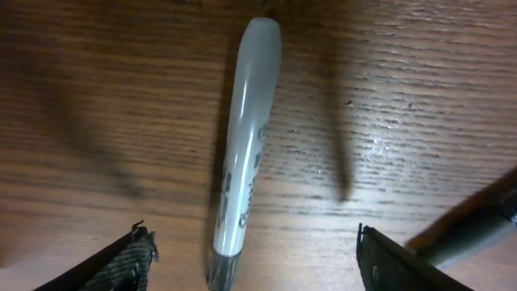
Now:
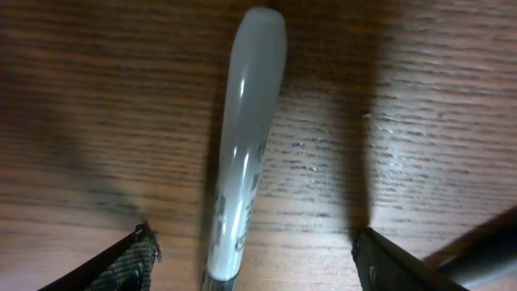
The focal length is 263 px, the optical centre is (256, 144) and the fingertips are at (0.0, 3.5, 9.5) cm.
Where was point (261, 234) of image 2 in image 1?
[261, 216]
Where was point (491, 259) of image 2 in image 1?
[465, 237]
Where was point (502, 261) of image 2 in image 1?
[475, 242]
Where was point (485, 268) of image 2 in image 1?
[460, 246]
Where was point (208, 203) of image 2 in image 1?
[215, 186]
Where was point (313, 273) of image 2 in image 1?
[308, 256]
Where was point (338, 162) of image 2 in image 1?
[328, 147]
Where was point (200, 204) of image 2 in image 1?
[208, 186]
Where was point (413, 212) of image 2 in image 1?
[395, 195]
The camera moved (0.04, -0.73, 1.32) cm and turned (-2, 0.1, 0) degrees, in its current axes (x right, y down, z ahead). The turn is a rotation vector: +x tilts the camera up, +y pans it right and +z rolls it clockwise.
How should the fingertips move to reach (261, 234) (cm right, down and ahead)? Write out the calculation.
Same point in image 1: (261, 216)
Lens distortion: small
With the camera's turn undone = (261, 216) rotated by (2, -0.1, 0) degrees = (260, 206)
Disparity in y = 206 − 234 = -28 px
Pixels from centre = 206 − 144 = 62 px
Depth = (focal length × move down − pixels from centre × move ahead) ÷ disparity = (263 × (-0.73) − 62 × 1.32) ÷ (-28) = (-191.99 − 81.84) ÷ (-28) = -273.83 ÷ (-28) = 9.8 cm
Right of the camera = (x − centre x) × depth ÷ focal length = (261 − 256) × 9.8 ÷ 263 = 0.2 cm
Down from the camera = (y − centre y) × depth ÷ focal length = (234 − 144) × 9.8 ÷ 263 = 3.4 cm
From the fingertips = (right, down, depth) − fingertips = (0.2, 3.4, 9.8) − (0.0, 3.5, 9.5) = (0.2, -0.1, 0.3) cm
Between the fingers? yes
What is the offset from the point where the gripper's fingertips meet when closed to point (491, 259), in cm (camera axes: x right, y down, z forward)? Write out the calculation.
Same point in image 1: (465, 237)
Lens distortion: small
With the camera's turn undone = (465, 237) rotated by (2, -0.1, 0) degrees = (462, 227)
Disparity in y = 227 − 259 = -32 px
Pixels from centre = 227 − 144 = 83 px
Depth = (focal length × move down − pixels from centre × move ahead) ÷ disparity = (263 × (-0.73) − 83 × 1.32) ÷ (-32) = (-191.99 − 109.56) ÷ (-32) = -301.55 ÷ (-32) = 9.4 cm
Right of the camera = (x − centre x) × depth ÷ focal length = (491 − 256) × 9.4 ÷ 263 = 8.4 cm
Down from the camera = (y − centre y) × depth ÷ focal length = (259 − 144) × 9.4 ÷ 263 = 4.1 cm
From the fingertips = (right, down, depth) − fingertips = (8.4, 4.1, 9.4) − (0.0, 3.5, 9.5) = (8.4, 0.6, -0.1) cm
Between the fingers? no
